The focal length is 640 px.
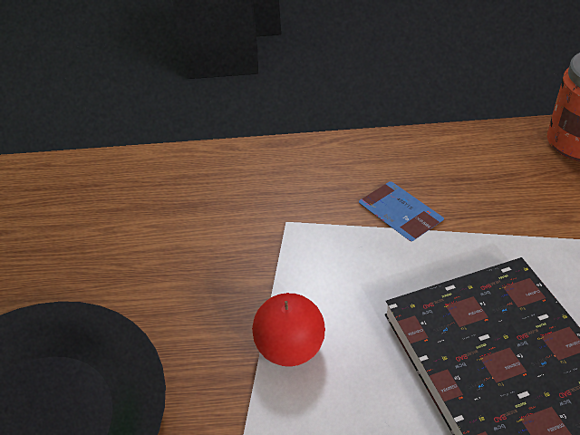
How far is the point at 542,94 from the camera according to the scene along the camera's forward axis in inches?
77.11

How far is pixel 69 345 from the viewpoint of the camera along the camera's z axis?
624 mm

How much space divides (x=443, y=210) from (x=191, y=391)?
0.347 meters

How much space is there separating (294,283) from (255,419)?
15.6 cm

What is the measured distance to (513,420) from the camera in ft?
1.727

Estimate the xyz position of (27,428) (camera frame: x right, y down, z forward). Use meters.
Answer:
(-0.231, 0.186, 0.568)

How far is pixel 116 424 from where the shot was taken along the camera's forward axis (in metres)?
0.563

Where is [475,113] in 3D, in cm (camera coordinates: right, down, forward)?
(54.9, -30.7, 190.9)

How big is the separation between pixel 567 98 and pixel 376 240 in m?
0.282

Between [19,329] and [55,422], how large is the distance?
0.110 m

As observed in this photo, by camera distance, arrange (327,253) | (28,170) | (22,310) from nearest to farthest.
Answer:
(22,310) < (327,253) < (28,170)

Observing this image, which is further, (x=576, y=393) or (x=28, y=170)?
(x=28, y=170)

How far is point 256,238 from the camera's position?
0.722m

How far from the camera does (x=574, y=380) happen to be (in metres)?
0.549

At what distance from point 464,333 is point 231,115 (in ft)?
4.858

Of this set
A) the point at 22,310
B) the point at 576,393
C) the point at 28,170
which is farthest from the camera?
the point at 28,170

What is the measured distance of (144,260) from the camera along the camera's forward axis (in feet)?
2.323

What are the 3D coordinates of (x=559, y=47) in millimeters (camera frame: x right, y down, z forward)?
(896, -565, 2142)

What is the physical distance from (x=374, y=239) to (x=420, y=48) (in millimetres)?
1632

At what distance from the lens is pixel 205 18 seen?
1.977 metres

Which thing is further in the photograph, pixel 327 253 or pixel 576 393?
pixel 327 253

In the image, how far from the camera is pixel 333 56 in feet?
7.149
